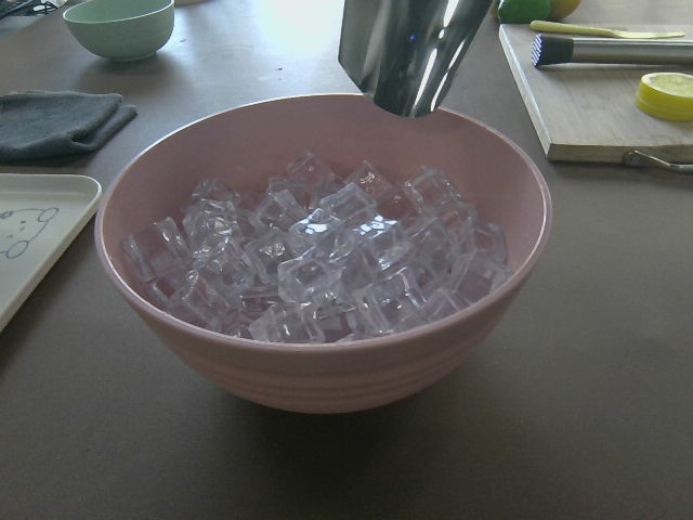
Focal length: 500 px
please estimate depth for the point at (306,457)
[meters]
0.23 m.
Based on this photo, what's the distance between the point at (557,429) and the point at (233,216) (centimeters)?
19 cm.
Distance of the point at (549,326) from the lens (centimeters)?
29 cm.
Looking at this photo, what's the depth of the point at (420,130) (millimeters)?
295 mm.
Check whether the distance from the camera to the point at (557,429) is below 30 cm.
Yes.
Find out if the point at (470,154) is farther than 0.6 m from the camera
No.
